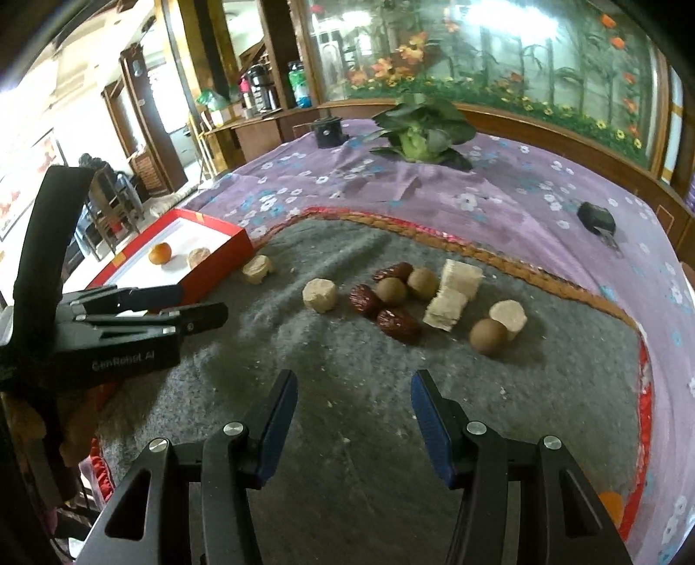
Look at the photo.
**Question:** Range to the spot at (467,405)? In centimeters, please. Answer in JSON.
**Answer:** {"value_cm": 14.2}

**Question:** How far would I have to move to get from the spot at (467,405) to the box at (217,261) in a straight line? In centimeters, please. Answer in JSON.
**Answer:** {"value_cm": 24.8}

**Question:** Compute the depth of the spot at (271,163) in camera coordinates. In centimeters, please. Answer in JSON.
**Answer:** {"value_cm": 47.5}

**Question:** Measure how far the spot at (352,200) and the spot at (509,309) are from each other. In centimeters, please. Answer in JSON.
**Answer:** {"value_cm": 22.6}

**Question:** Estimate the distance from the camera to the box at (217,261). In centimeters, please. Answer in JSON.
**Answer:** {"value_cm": 24.1}

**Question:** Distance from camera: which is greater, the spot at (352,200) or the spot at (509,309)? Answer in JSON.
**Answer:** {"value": "spot at (352,200)"}

